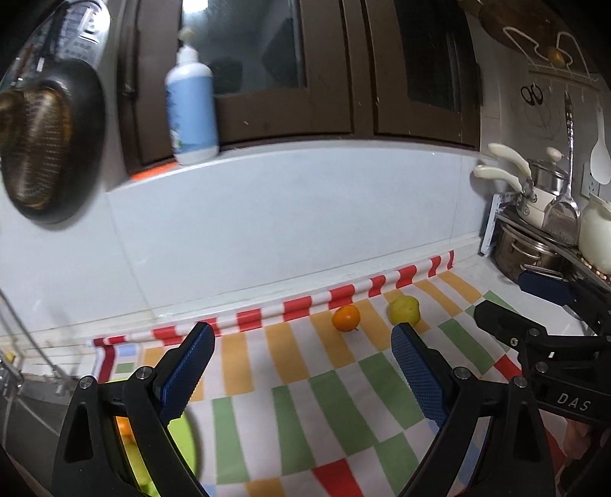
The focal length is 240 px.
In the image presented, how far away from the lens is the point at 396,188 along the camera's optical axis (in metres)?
0.338

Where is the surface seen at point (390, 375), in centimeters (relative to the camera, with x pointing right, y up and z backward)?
(11.1, -14.7, -25.9)

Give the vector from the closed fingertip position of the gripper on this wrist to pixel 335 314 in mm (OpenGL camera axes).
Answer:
(48, -44, -200)

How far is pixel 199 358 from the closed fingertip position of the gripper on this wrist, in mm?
61

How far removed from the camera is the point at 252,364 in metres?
0.291

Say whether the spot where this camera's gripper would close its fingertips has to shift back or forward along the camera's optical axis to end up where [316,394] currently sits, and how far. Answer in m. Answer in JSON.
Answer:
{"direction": "forward", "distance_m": 0.117}

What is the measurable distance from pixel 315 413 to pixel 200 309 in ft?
0.728

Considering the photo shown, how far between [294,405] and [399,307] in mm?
196

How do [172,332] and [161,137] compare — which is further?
[172,332]

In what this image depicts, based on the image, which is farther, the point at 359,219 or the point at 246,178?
the point at 359,219

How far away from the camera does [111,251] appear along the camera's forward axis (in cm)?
24.3

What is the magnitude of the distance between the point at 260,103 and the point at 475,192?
1.549ft

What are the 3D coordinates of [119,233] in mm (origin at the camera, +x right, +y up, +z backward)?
(-241, 35, -238)

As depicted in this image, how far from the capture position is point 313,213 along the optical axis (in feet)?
1.039

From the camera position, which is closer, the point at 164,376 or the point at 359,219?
the point at 164,376

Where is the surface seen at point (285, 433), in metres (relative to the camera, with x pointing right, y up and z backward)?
(-0.018, -0.189, -0.204)

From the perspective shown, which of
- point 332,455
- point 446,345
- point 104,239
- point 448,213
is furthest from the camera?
point 448,213

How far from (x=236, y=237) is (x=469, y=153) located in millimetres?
509

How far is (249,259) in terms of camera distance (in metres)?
0.320

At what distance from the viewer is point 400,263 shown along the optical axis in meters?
0.405

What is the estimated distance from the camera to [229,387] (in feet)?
0.846

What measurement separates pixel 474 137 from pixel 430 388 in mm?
632

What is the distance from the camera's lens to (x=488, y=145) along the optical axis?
31.4 cm

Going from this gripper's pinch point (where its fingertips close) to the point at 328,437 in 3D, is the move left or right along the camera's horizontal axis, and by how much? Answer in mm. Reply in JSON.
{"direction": "right", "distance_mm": 27}

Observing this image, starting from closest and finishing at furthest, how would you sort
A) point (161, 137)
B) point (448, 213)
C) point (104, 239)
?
point (104, 239), point (161, 137), point (448, 213)

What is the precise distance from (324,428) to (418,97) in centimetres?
55.4

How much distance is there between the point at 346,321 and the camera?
1.047 feet
